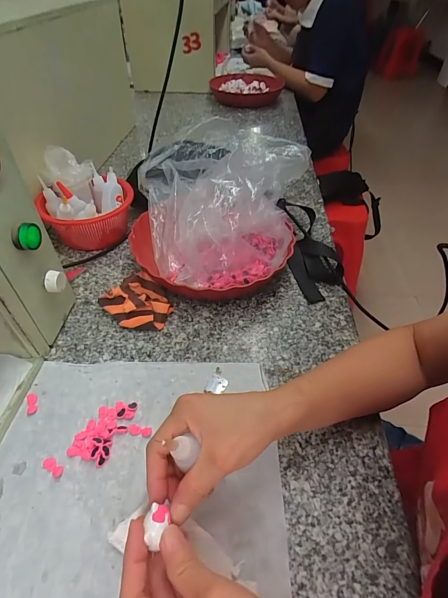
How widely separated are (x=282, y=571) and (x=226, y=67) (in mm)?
1670

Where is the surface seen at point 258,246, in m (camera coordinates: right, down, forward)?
(0.053, -0.083, 0.527)

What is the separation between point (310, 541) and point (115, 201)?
20.87 inches

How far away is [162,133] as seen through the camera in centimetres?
93.2

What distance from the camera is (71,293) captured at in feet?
1.605

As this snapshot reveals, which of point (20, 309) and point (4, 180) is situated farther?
point (20, 309)

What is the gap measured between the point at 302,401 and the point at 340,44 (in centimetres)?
126.1

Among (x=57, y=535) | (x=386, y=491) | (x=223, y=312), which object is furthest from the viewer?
(x=223, y=312)

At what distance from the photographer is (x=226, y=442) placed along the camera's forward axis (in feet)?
0.803

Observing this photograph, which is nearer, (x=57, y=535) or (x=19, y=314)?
(x=57, y=535)

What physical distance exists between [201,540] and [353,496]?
5.65 inches

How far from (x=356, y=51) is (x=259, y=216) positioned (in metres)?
1.093

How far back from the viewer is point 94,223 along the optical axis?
50.5 cm

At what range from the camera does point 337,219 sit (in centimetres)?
110.7

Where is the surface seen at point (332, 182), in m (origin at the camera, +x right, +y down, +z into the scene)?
(0.385, -0.414, 1.197)

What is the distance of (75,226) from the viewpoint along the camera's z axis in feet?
1.647

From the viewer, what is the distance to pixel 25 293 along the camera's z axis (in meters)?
0.368

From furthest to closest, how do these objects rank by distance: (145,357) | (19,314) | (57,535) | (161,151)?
(161,151) → (145,357) → (19,314) → (57,535)

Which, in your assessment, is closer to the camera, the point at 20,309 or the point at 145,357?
the point at 20,309

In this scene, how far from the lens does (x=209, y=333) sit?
445mm

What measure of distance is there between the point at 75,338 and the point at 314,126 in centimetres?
122.4

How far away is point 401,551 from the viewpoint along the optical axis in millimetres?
284

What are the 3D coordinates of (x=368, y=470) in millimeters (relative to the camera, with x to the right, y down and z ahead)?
(141, 167, 328)
